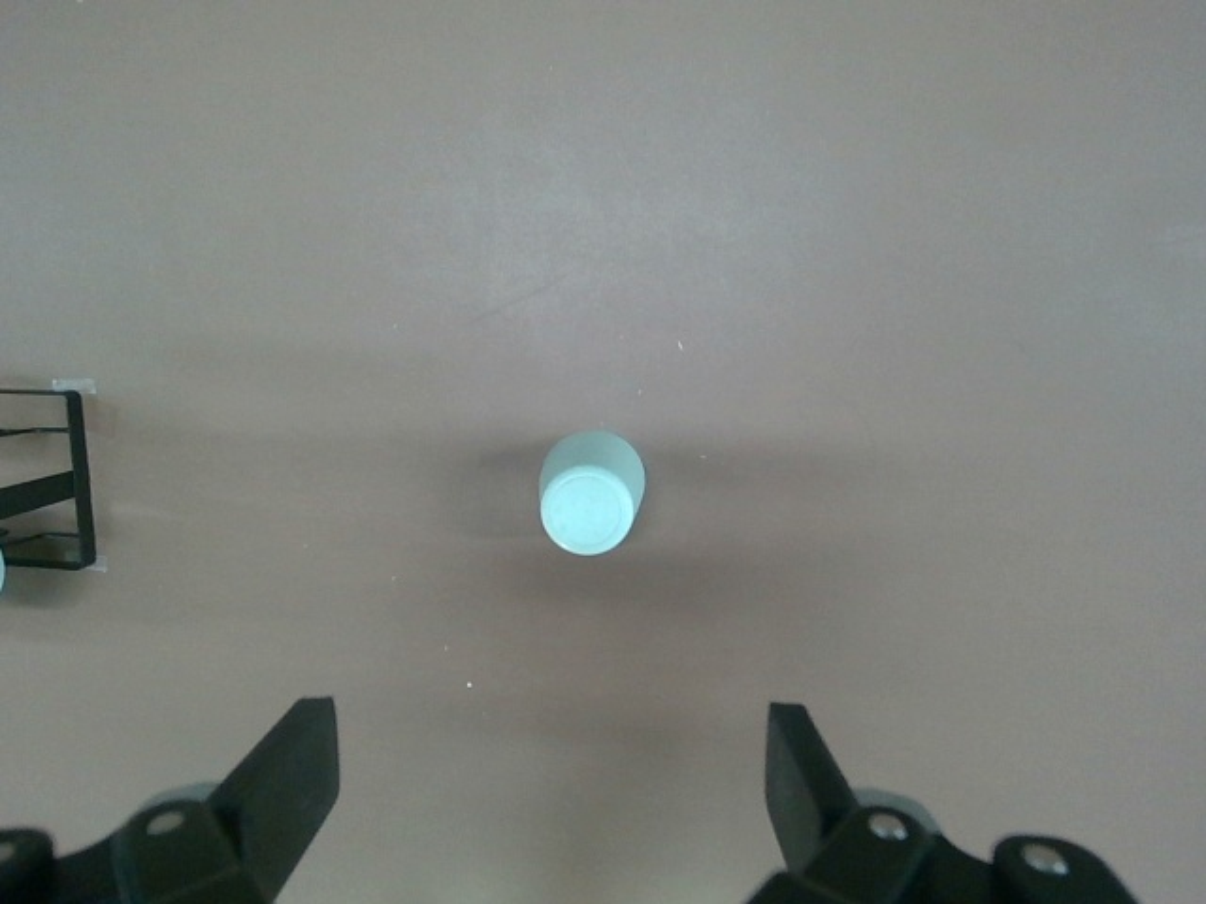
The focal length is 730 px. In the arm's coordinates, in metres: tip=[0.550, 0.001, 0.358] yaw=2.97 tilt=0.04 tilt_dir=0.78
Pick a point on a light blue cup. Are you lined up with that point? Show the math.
Light blue cup: pixel (592, 475)
Where the gripper would land: (596, 484)
Gap right in the image ≈ -0.003 m
Gap up in the image ≈ 0.006 m
Image right, in the arm's axes = (cos(yaw), sin(yaw)) = (cos(2.97), sin(2.97)) = (-0.985, 0.171)
Image up, in the arm's axes = (-sin(yaw), cos(yaw)) = (-0.171, -0.985)
Move = gap right × image right + gap up × image up = -0.003 × (-0.985, 0.171) + 0.006 × (-0.171, -0.985) = (0.002, -0.006) m
New position = tip + move = (0.550, 0.001) + (0.002, -0.006) = (0.552, -0.005) m
Distance to move = √(0.002² + (-0.006)²) = 0.006 m
Lined up (within 0.02 m)? 0.006 < 0.02, so yes
